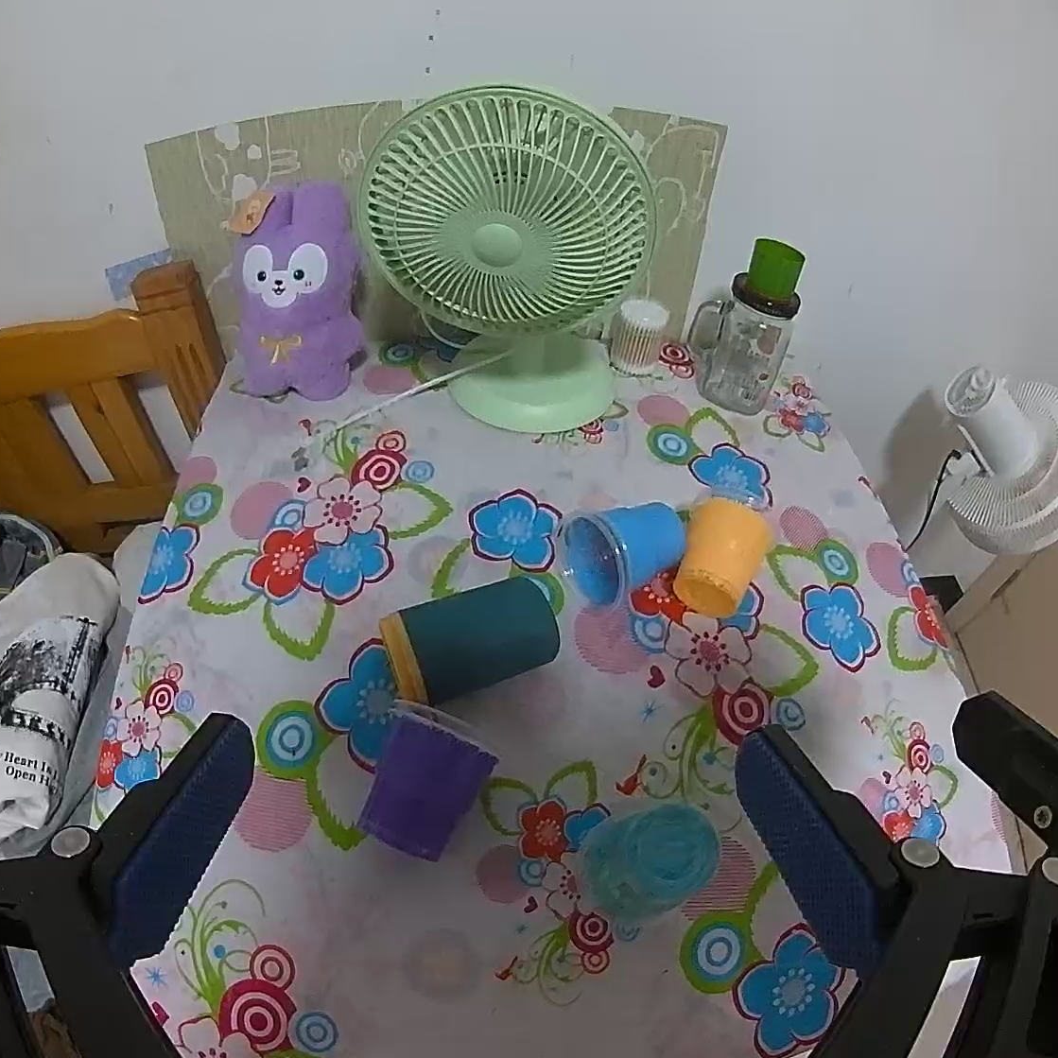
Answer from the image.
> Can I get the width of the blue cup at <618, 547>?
About 6.0cm
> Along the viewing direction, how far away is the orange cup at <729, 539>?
About 40.3cm
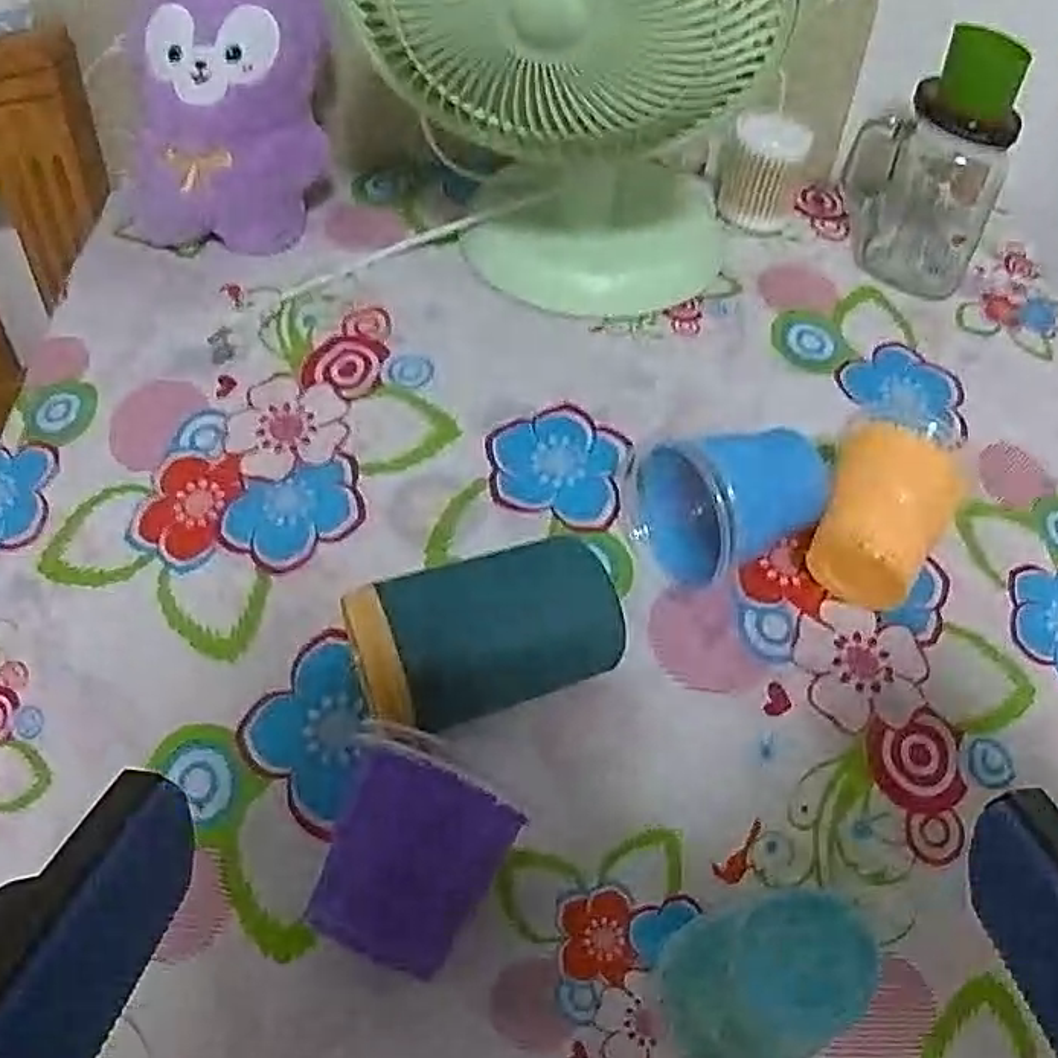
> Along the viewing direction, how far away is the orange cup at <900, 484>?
About 42.4cm
